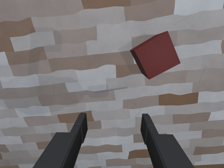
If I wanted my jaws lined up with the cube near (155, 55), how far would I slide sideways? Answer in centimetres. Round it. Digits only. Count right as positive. 6
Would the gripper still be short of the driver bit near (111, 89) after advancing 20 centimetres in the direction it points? no
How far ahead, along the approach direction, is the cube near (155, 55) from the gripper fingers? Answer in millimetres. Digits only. 62
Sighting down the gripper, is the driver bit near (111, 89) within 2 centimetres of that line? yes
